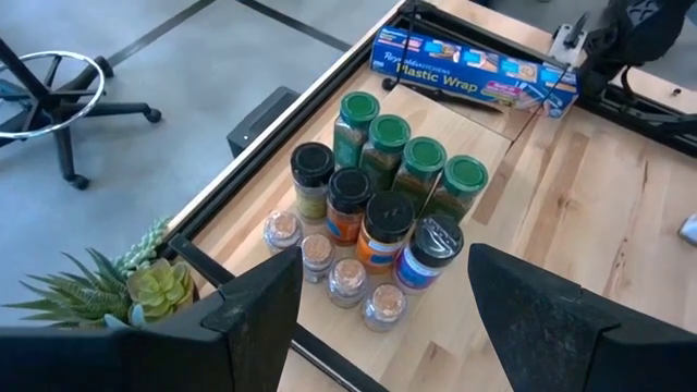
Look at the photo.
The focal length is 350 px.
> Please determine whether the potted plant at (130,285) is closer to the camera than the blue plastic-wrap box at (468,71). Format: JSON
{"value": true}
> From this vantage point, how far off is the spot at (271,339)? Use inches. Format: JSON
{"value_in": 3.1}
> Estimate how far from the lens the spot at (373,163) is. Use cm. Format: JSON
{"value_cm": 39.5}
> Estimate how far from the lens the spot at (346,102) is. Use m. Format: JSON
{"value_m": 0.387}
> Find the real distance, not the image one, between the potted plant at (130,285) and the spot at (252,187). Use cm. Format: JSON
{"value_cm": 20.3}
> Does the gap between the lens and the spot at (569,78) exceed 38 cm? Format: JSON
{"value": true}
